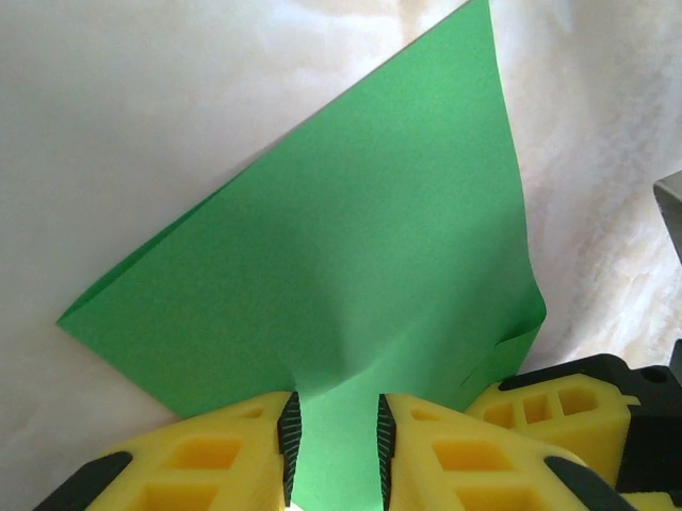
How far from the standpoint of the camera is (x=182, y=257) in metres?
0.067

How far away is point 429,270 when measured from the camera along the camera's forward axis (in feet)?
0.344

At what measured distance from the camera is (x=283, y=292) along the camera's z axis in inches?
3.19

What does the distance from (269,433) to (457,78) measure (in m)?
0.080

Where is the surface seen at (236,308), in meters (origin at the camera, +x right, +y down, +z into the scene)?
(-0.018, 0.009, 0.076)

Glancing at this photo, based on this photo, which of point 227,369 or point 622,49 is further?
point 622,49

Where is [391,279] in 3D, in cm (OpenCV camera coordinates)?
(1.3, 0.5, 9.8)

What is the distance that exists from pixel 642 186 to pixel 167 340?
0.183 meters

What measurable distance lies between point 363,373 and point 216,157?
64 mm

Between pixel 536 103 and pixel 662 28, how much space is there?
0.214 ft

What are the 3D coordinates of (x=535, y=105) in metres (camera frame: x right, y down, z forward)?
(0.052, -0.040, 0.108)

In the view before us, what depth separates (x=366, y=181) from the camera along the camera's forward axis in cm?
8.4

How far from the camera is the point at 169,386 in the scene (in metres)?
0.074

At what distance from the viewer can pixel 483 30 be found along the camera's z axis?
0.088m

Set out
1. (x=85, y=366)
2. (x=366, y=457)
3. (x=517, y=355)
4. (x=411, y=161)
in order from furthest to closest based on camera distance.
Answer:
(x=517, y=355) → (x=366, y=457) → (x=411, y=161) → (x=85, y=366)

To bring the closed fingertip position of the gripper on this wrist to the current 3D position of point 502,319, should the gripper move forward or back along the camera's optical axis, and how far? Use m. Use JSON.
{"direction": "forward", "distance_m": 0.041}

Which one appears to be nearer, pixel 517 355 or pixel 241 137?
pixel 241 137

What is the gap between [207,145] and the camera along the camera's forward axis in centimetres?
6.4

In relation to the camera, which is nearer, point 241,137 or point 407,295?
point 241,137

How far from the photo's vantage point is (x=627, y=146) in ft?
0.478

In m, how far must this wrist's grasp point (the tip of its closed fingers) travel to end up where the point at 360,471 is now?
0.036

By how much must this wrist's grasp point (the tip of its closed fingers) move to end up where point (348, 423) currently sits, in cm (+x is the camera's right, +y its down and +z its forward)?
(0.3, 0.8, 1.3)

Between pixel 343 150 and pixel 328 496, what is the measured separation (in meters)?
0.091

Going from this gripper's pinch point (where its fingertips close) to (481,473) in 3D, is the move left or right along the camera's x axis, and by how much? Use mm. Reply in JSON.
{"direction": "right", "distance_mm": 20}

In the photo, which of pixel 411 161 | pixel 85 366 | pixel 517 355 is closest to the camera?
pixel 85 366

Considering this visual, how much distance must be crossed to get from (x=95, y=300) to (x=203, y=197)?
0.073 ft

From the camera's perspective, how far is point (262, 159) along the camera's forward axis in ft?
0.230
